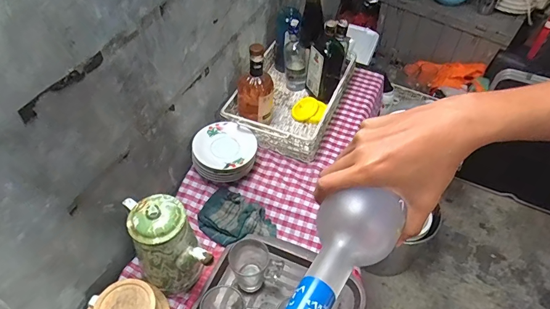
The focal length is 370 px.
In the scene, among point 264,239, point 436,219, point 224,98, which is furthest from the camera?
point 436,219

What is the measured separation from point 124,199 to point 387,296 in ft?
3.96

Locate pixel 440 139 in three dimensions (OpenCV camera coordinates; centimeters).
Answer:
(13.9, -1.3, 30.7)

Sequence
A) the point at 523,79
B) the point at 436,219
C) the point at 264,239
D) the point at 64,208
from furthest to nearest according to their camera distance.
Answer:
the point at 523,79
the point at 436,219
the point at 264,239
the point at 64,208

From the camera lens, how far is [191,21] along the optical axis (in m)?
0.73

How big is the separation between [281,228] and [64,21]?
1.904ft

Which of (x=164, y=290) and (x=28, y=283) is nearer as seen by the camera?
(x=28, y=283)

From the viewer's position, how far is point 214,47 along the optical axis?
33.86 inches

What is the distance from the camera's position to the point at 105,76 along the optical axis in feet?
1.87

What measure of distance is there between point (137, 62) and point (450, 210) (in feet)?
5.50

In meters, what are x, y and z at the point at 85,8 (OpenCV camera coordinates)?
(-0.254, -0.195, 0.491)

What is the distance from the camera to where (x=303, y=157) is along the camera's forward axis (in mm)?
932

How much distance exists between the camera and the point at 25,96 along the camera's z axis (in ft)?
1.49

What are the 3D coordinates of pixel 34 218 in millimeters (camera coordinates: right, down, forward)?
(-348, 92, 530)

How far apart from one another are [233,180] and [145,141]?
231 mm

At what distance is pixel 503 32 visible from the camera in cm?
161.4

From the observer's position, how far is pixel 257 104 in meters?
0.95

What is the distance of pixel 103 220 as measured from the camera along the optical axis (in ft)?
2.26

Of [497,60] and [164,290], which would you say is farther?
[497,60]

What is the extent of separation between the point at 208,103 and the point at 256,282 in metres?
0.44

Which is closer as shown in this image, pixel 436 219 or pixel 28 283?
pixel 28 283

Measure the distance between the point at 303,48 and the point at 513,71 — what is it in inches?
42.94

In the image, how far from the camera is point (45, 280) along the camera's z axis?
0.60m
